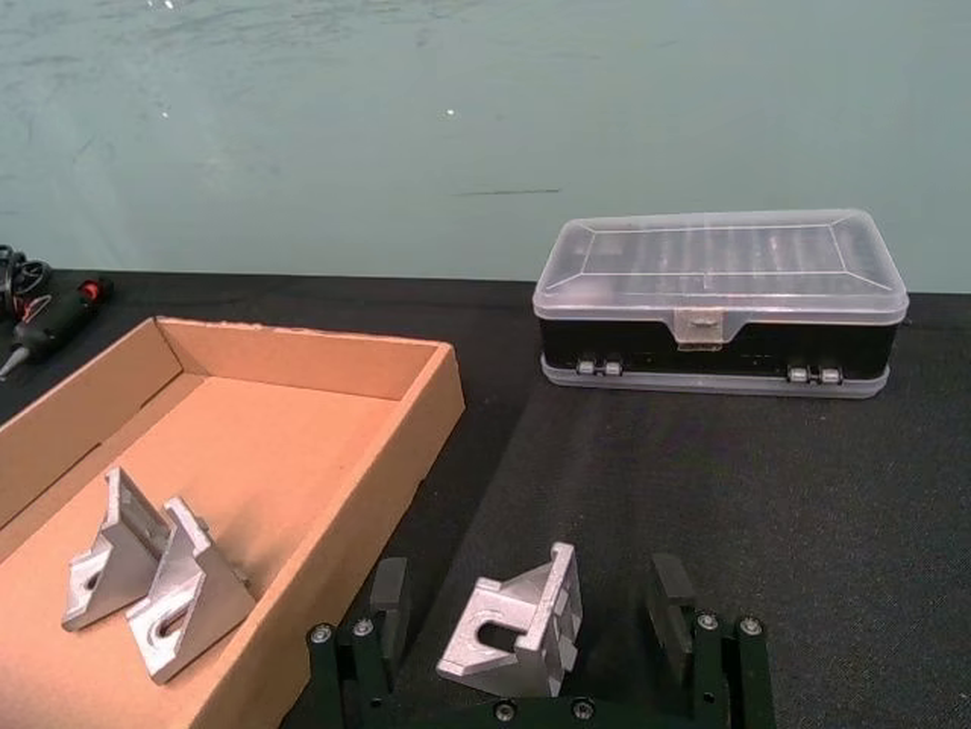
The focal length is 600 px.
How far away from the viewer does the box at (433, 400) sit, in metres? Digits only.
0.269
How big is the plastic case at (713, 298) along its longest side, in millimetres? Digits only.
154
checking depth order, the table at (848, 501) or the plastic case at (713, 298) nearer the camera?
table
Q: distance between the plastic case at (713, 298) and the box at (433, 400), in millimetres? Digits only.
132
